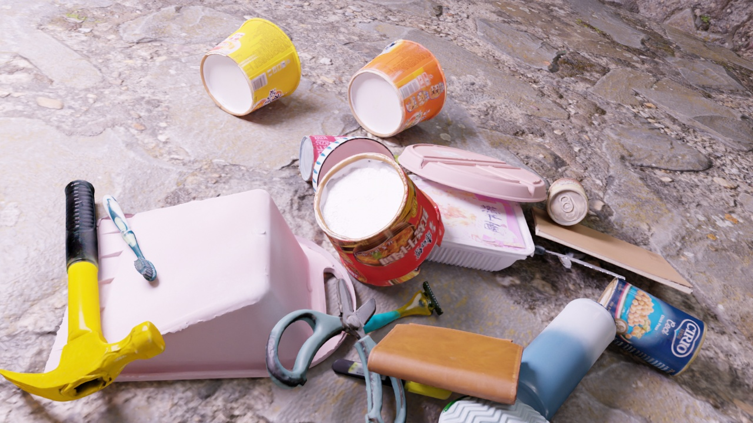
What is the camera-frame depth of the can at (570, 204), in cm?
82.4
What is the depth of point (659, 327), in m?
0.62
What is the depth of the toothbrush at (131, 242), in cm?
57.5
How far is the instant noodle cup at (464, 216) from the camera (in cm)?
73.6
